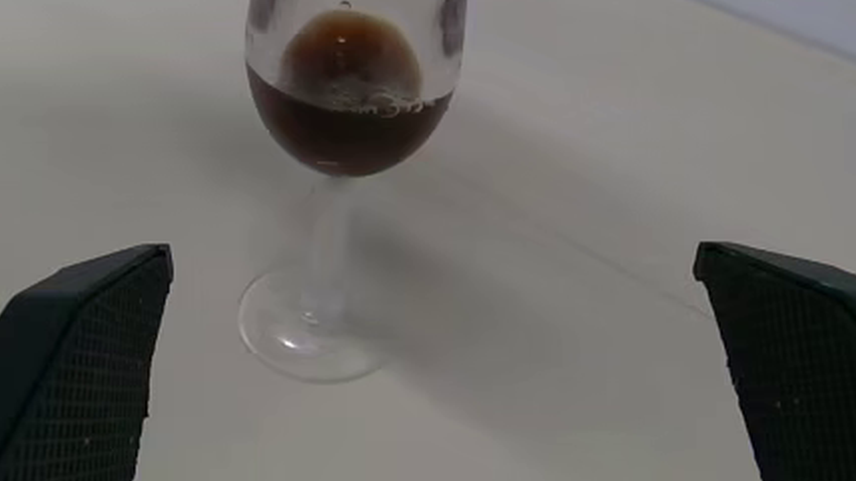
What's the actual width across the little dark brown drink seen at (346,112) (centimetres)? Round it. 5
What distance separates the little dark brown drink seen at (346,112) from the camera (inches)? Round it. 9
